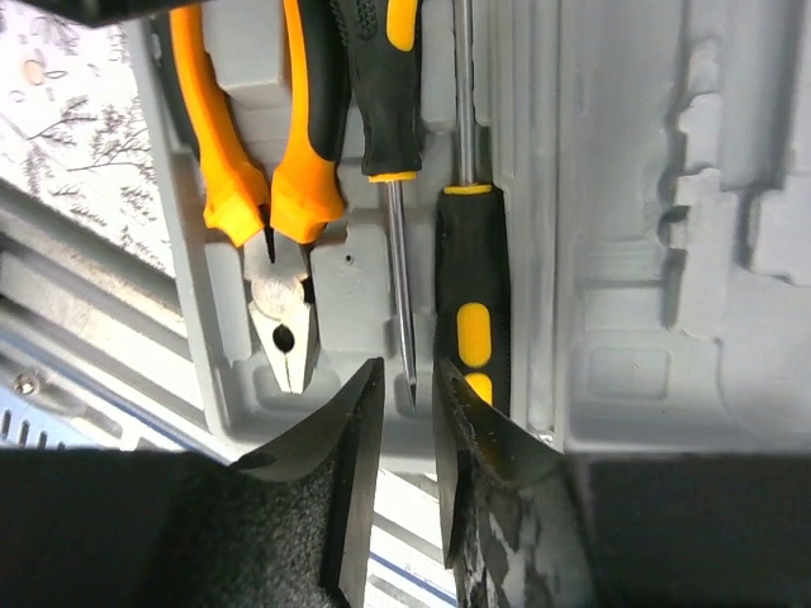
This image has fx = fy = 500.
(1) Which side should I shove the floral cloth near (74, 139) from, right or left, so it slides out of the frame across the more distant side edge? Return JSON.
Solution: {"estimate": "left"}
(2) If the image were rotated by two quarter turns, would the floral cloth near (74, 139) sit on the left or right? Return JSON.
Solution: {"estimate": "right"}
